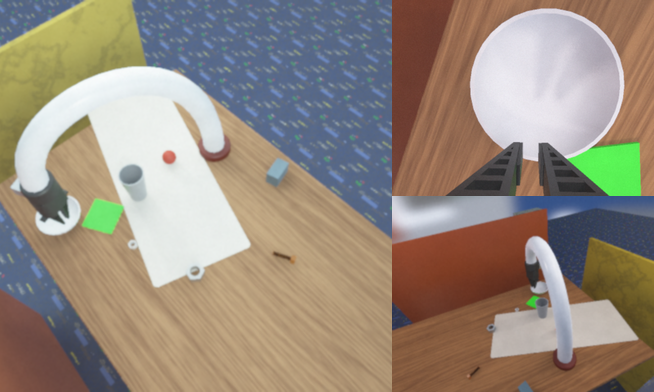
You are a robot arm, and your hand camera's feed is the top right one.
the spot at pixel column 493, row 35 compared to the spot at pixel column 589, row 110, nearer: The spot at pixel column 493, row 35
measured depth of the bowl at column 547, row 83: 6.0 inches
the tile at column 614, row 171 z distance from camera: 6.3 inches
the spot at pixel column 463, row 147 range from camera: 6.8 inches
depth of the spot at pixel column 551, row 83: 6.0 inches
